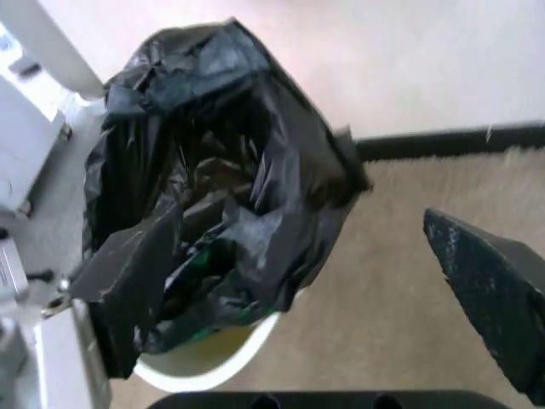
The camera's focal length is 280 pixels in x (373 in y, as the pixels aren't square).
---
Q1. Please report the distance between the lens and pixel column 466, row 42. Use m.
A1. 0.404 m

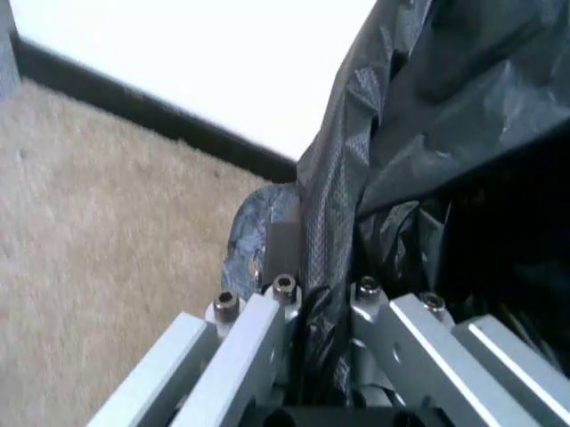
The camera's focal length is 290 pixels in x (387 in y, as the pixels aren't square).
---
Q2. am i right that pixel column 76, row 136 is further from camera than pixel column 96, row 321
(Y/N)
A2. Y

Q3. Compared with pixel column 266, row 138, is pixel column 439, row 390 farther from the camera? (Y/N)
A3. N

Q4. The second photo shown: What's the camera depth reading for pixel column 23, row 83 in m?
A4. 0.480 m

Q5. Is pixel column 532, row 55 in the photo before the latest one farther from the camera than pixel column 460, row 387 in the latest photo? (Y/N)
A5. Y

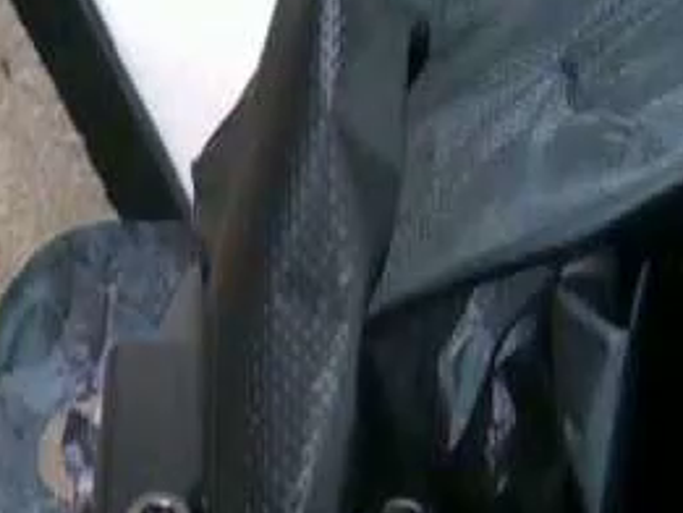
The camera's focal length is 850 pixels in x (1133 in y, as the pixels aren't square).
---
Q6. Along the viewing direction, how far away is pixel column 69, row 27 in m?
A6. 0.507 m

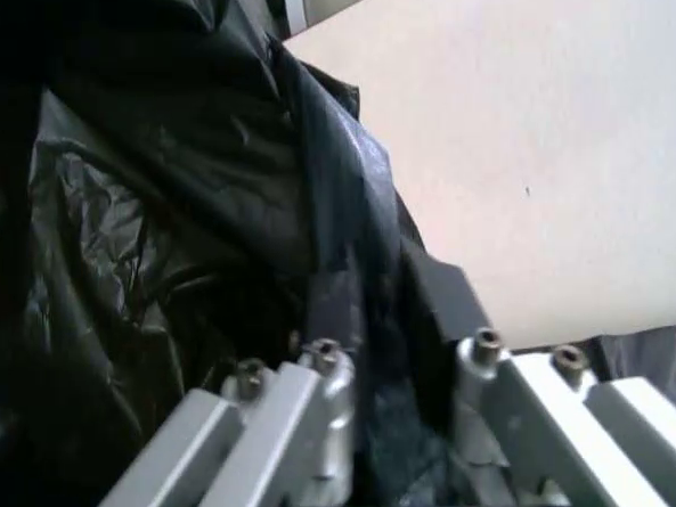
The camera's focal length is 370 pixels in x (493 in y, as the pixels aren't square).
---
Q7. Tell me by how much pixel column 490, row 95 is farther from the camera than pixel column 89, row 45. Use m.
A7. 0.263 m

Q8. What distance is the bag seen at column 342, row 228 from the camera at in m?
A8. 0.129 m

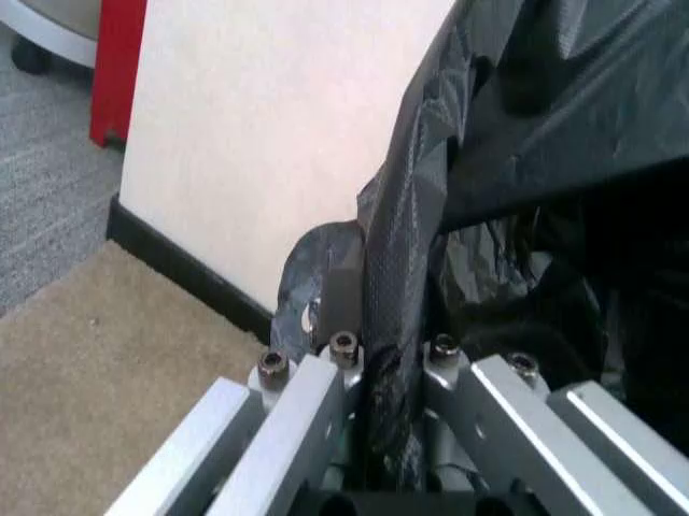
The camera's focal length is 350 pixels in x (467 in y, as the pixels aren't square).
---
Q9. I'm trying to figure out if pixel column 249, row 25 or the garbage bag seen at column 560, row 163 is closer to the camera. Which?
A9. the garbage bag seen at column 560, row 163

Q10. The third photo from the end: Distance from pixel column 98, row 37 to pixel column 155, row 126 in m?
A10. 0.054 m

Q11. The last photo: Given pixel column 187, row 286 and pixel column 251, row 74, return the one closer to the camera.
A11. pixel column 251, row 74

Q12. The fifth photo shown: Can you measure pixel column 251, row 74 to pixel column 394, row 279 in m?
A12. 0.426 m

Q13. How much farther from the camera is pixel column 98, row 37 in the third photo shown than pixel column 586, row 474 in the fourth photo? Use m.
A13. 0.450 m

